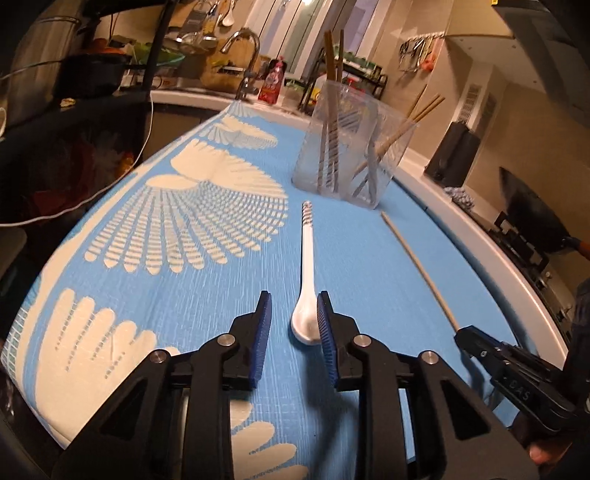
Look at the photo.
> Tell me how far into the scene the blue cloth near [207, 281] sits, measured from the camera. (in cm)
Maybe 13.5 centimetres.
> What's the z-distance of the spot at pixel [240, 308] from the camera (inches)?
Roughly 5.1 inches.
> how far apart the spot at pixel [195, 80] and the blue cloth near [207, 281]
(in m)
Looks like 1.319 metres.
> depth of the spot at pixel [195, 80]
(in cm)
94.4 centimetres or so.
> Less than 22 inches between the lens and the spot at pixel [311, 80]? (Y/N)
N
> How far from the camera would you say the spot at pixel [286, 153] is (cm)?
I'd say 42.9 centimetres.
